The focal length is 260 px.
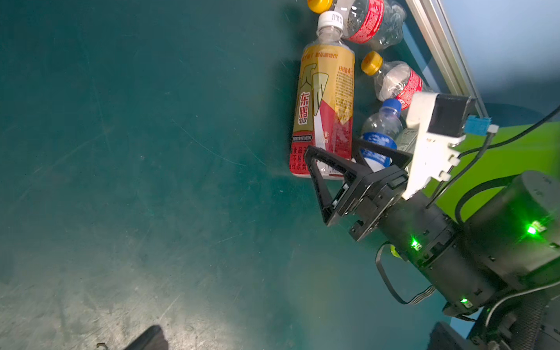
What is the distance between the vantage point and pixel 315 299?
0.386 m

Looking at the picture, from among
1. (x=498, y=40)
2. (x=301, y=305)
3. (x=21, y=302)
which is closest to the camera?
(x=21, y=302)

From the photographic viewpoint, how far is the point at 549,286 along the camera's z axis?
6.51 inches

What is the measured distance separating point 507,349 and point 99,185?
0.334 m

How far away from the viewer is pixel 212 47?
0.269m

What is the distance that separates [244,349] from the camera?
322mm

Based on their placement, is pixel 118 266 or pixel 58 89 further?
pixel 118 266

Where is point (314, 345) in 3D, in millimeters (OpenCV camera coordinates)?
(54, 240, 393)

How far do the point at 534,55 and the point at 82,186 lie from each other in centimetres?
62.9

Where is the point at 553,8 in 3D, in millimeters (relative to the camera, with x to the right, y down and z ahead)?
(375, -213, 330)

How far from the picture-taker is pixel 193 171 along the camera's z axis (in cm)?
26.8

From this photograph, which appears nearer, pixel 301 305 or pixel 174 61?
pixel 174 61

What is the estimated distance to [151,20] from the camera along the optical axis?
0.780 ft

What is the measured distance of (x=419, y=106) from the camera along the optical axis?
207 mm

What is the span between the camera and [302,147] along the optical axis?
0.298m

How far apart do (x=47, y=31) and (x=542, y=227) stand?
14.36 inches

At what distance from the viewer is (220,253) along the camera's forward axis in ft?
0.961

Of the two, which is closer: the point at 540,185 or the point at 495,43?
the point at 540,185

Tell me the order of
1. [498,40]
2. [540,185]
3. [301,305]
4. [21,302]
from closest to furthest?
[540,185]
[21,302]
[301,305]
[498,40]

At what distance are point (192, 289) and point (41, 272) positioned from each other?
0.119 meters

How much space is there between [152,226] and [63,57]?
0.141 meters

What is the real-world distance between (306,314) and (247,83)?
304 mm

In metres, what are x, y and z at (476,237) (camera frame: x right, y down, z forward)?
(0.154, 0.046, 0.194)
